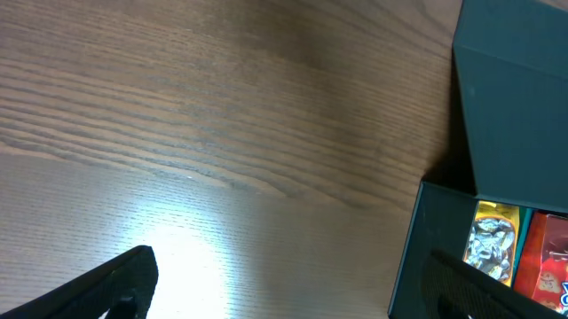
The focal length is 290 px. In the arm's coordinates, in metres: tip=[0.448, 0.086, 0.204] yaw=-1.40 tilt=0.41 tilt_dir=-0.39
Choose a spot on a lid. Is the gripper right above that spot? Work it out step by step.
Lid: pixel (511, 34)
Where the gripper would land: (239, 170)
Error right in the image ≈ 0.330 m
Error up in the image ≈ 0.163 m
Image right, in the arm's axes = (cos(yaw), sin(yaw)) = (cos(-1.40), sin(-1.40)) = (0.170, -0.985)
Image up, in the arm's axes = (-sin(yaw), cos(yaw)) = (0.985, 0.170)
Move = error right * image right + error up * image up = 0.330 * (0.170, -0.985) + 0.163 * (0.985, 0.170) = (0.217, -0.297) m
Target = tip + move = (0.448, 0.086) + (0.217, -0.297) = (0.665, -0.211) m
Length of the move = sqrt(0.217^2 + (-0.297)^2) = 0.368 m
Lined up (within 0.02 m)? 0.368 >= 0.02, so no
